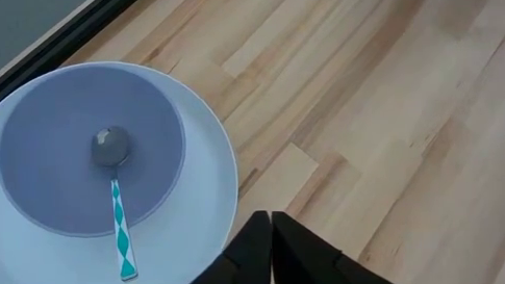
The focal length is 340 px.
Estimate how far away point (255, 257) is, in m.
0.073
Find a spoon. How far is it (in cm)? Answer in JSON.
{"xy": [109, 148], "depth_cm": 32.4}
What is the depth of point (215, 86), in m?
0.389
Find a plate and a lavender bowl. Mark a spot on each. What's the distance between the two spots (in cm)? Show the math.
Plate: pixel (28, 262), depth ≈ 30.7 cm
Lavender bowl: pixel (91, 97), depth ≈ 30.9 cm
Offset in the image plane ≈ 16.3 cm
Depth offset = 30.9 − 30.7 = 0.2 cm
Straight-line distance = √(offset in the image plane² + depth offset²) = √(16.3² + 0.2²) = 16.3 cm
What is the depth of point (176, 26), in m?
0.402
